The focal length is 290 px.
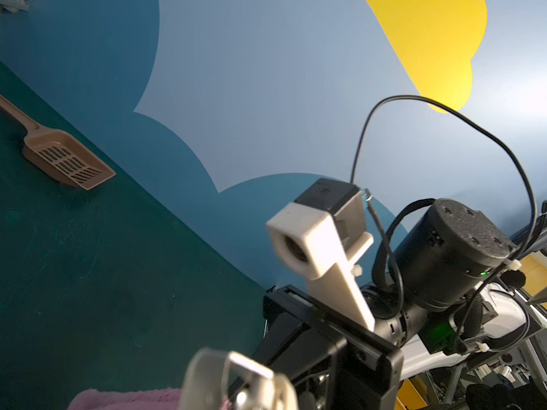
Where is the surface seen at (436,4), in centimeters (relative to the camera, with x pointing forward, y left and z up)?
(48.2, -26.6, 30.0)

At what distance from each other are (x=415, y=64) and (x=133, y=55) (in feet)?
1.607

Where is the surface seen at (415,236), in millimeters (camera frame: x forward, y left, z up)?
(208, -109, -24)

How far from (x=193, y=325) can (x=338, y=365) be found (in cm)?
33.1

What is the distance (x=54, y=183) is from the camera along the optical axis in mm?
433

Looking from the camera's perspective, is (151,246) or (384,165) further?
(384,165)

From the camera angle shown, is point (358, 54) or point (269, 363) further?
point (358, 54)

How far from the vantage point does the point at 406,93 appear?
20.88 inches

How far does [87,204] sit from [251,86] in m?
0.325

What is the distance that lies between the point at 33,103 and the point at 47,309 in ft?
1.171

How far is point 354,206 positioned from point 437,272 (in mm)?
95

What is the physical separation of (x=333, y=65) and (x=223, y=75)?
19.4 centimetres

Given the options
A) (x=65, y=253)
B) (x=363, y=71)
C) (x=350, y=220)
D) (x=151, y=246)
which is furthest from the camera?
(x=363, y=71)

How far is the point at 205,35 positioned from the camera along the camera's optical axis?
0.524m

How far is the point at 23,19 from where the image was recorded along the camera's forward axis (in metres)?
0.535

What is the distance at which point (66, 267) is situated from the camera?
363mm

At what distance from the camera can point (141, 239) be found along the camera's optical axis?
1.575ft

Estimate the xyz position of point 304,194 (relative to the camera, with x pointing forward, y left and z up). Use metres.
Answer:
(0.164, -0.019, 0.004)

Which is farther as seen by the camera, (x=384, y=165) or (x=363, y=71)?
(x=384, y=165)

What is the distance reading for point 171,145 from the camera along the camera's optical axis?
0.590 metres

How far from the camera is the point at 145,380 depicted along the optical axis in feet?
1.091

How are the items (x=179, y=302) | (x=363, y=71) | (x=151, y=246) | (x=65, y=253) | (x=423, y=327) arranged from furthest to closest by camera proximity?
(x=363, y=71) > (x=151, y=246) > (x=179, y=302) > (x=65, y=253) > (x=423, y=327)

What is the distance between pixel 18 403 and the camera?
24.6cm
